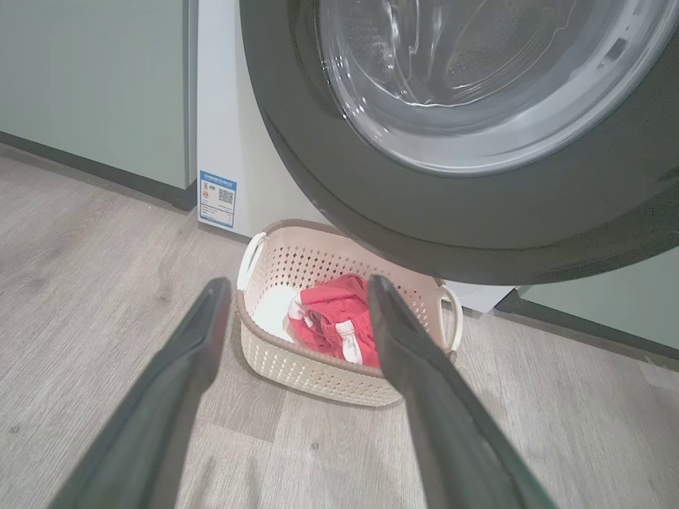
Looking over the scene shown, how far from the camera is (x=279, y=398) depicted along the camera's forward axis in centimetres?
50.2

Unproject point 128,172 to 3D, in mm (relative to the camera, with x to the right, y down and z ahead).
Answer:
(-422, -165, 663)

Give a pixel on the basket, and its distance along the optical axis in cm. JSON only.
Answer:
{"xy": [310, 378], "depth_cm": 45.3}

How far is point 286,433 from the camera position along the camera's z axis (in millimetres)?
471

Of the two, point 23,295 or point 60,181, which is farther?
point 60,181

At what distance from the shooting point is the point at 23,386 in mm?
411

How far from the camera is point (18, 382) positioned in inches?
16.18

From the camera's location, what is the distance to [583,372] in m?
0.730

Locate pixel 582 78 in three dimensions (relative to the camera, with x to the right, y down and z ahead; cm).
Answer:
(29.1, -21.1, 43.5)

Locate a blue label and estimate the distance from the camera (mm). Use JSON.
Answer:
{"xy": [217, 198], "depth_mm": 625}

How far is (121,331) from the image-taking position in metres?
0.505

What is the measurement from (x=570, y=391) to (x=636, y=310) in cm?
19.3

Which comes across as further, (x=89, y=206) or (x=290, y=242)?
(x=89, y=206)

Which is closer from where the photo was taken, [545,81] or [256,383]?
[545,81]

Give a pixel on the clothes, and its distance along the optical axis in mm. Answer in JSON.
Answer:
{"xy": [331, 321], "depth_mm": 485}

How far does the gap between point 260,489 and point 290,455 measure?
56 mm

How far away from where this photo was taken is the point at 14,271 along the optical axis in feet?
1.703

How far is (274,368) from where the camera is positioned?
1.504ft

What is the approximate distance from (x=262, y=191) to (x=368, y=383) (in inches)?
14.15

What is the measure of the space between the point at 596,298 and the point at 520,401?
239mm
